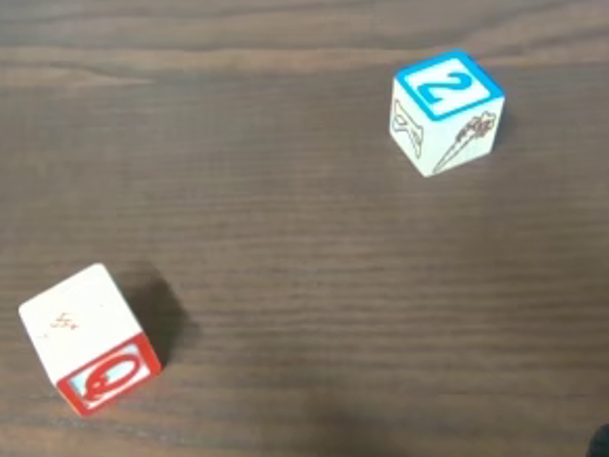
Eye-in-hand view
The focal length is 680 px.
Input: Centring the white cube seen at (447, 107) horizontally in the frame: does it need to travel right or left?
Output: left
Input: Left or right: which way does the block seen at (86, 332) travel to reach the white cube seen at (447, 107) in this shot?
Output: right
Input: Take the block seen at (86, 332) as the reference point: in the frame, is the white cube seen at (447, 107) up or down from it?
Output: up
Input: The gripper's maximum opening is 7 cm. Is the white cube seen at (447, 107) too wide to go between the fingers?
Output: no
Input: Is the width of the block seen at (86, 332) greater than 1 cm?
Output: yes
